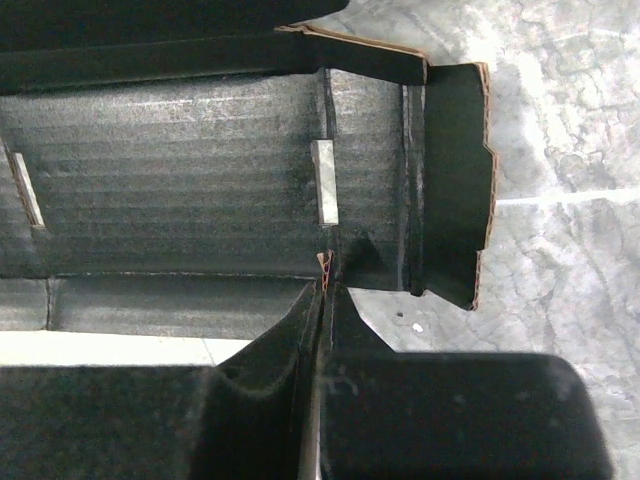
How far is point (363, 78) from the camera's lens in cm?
13.2

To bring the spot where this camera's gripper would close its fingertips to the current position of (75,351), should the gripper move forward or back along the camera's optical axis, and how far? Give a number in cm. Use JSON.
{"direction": "forward", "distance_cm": 6.2}

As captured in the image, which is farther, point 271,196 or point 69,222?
point 69,222

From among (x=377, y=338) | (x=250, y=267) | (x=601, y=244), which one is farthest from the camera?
(x=250, y=267)

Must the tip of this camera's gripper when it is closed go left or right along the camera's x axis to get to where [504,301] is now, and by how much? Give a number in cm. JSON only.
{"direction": "right", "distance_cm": 6.4}

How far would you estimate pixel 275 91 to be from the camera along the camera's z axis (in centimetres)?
14.0

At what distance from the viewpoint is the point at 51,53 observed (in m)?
0.15

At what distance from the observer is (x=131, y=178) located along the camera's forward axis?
16.3 cm

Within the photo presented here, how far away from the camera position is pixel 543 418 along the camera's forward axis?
0.03 meters

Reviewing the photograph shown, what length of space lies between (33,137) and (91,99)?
1.19 inches

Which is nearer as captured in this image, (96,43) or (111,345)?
(96,43)

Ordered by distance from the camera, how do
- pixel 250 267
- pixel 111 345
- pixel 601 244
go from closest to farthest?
pixel 601 244 < pixel 250 267 < pixel 111 345

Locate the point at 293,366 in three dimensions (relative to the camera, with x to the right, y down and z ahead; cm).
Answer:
(-0.5, 2.2, 7.7)

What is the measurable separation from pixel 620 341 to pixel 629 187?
0.06 meters

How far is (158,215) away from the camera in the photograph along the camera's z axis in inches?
6.55

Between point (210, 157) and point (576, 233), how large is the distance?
12.7cm

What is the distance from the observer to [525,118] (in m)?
0.13

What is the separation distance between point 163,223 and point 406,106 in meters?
0.10

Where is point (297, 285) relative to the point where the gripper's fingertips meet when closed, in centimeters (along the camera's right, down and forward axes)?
(-1.1, -0.1, 1.5)

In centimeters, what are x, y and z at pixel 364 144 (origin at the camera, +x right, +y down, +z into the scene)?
(1.5, -3.1, 14.0)

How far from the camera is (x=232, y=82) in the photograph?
14.2 cm

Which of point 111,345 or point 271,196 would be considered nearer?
point 271,196

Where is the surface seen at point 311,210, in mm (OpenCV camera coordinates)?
(-3, -10, 153)

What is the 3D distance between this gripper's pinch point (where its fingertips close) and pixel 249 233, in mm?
37

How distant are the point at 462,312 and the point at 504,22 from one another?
0.10m

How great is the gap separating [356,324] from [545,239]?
81 mm

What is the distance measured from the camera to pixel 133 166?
0.528ft
